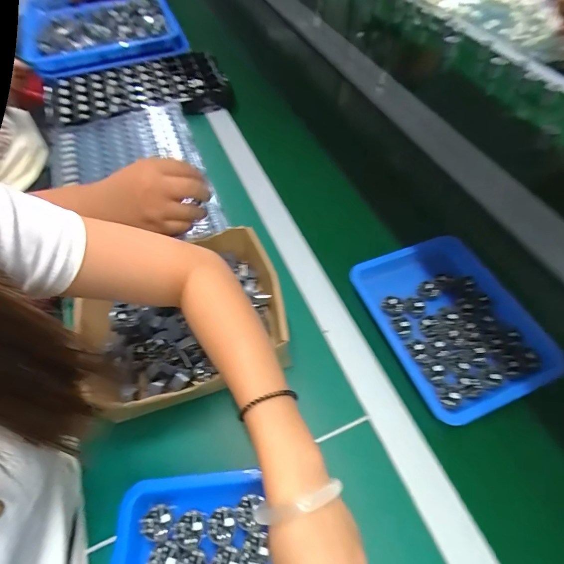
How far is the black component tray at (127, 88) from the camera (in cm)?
70.5
